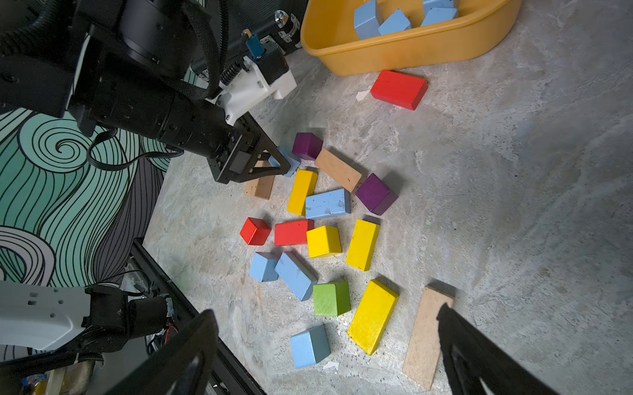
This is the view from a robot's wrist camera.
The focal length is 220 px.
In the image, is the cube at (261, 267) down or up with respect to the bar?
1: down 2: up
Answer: 1: down
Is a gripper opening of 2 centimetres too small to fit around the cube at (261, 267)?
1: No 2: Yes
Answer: 2: Yes
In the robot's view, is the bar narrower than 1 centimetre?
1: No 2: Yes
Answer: 1: No
